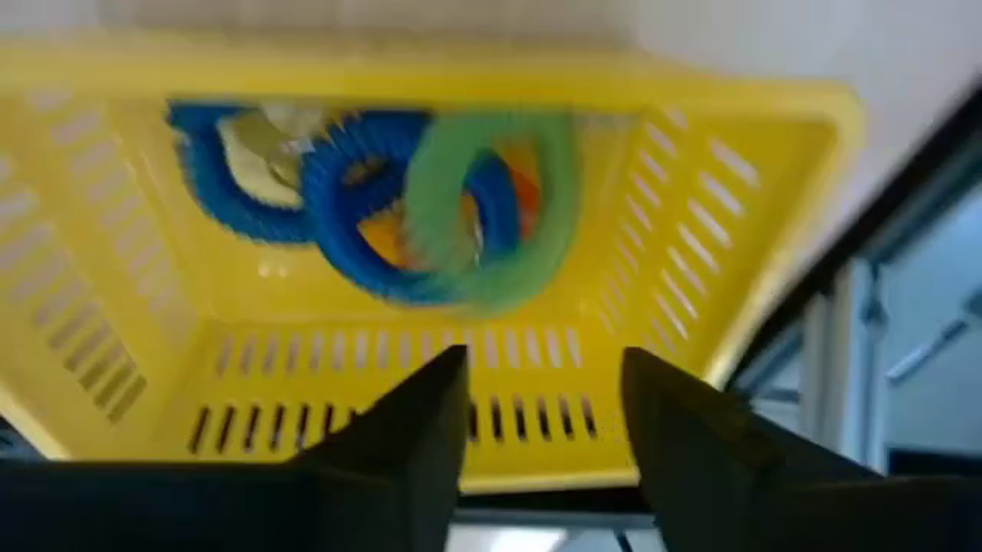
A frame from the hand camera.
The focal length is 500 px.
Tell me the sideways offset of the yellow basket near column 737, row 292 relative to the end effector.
40 millimeters to the right
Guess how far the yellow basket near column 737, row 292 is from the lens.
102 millimeters
